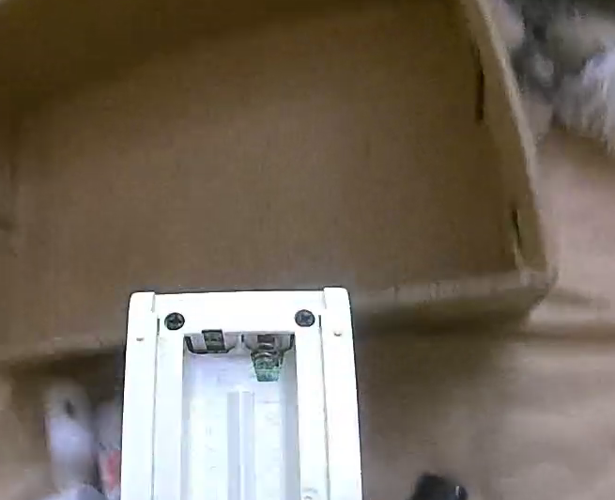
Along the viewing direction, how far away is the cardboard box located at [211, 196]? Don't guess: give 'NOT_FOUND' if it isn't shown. Approx. 27.7 centimetres.
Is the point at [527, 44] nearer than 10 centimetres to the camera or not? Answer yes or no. No.
